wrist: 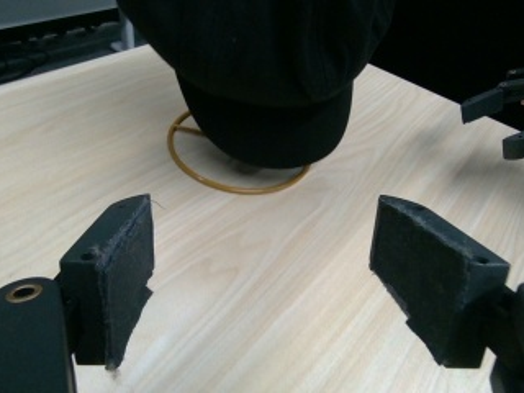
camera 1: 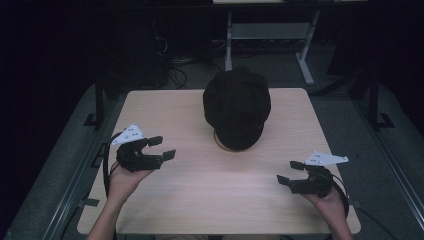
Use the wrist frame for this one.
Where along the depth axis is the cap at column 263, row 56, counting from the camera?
23.1 cm
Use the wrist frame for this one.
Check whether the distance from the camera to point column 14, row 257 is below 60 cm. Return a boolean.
true
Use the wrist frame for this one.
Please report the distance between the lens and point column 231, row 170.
36.5 cm
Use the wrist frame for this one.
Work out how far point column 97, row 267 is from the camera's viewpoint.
6.4 cm
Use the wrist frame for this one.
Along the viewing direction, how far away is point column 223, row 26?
21.8 cm
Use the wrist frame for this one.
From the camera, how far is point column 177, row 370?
22.2 cm
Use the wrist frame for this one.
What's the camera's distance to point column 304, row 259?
30.4 cm
